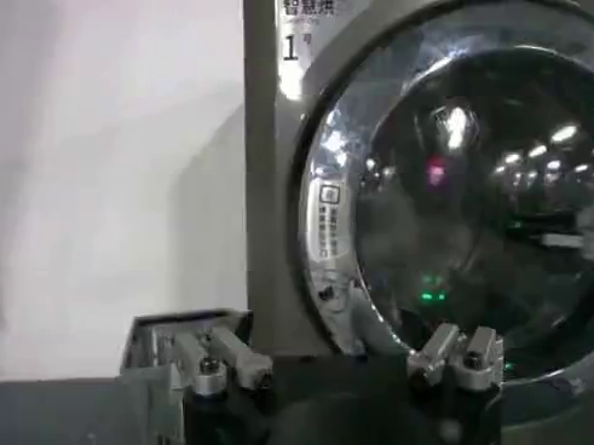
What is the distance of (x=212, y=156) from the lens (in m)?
1.316

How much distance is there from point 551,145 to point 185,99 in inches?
42.78

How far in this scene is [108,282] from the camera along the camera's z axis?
4.322ft

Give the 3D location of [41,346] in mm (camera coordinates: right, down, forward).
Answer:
(-828, 403, 1317)

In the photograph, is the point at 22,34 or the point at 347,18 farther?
the point at 22,34

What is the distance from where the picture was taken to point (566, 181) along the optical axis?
54.9cm

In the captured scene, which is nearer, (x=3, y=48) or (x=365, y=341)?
(x=365, y=341)

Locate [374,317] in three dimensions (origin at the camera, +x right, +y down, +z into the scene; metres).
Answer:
(0.103, 0.126, 0.526)

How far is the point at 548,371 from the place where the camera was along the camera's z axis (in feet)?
1.861

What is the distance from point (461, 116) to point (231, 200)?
0.885 m

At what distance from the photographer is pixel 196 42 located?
130.9 centimetres

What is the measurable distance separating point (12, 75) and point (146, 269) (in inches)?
29.46

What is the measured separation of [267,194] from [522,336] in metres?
0.447

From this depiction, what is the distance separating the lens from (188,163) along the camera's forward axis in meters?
1.316

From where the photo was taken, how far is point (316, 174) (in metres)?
0.525

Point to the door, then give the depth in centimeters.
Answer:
(482, 181), 57.2 centimeters

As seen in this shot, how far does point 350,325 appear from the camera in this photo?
526 mm
